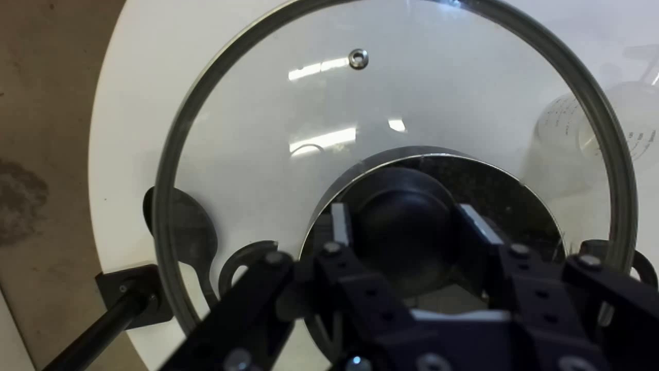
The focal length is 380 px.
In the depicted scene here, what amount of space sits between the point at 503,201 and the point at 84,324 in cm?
153.0

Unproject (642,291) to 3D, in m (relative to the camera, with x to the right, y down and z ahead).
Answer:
(0.086, 0.029, 0.105)

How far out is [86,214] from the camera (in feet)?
4.005

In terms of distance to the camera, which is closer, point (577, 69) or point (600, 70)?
point (577, 69)

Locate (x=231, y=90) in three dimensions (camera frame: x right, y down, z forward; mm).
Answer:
(-55, -54, 211)

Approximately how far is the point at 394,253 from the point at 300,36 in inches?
4.94

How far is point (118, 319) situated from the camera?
1.379 ft

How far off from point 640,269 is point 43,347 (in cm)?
171.7

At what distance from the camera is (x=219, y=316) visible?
9.4cm

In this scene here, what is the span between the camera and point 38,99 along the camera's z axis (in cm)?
115.4

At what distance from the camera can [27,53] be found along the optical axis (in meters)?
1.129

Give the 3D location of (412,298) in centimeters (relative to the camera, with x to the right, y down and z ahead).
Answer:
(3.4, 4.6, 15.7)

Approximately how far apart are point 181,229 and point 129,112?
0.279m

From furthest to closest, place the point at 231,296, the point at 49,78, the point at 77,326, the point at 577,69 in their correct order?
the point at 77,326 → the point at 49,78 → the point at 577,69 → the point at 231,296

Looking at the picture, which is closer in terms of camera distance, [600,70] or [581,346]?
[581,346]

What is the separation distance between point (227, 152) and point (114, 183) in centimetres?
30.7

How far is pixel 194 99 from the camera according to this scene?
8.20 inches

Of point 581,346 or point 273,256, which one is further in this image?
point 273,256

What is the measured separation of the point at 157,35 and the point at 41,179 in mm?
1088

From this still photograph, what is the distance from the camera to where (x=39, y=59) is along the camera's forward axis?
113.0 cm

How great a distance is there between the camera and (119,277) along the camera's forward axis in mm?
467

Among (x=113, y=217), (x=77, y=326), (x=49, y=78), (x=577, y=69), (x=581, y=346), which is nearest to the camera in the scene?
(x=581, y=346)

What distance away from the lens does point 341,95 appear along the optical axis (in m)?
0.213
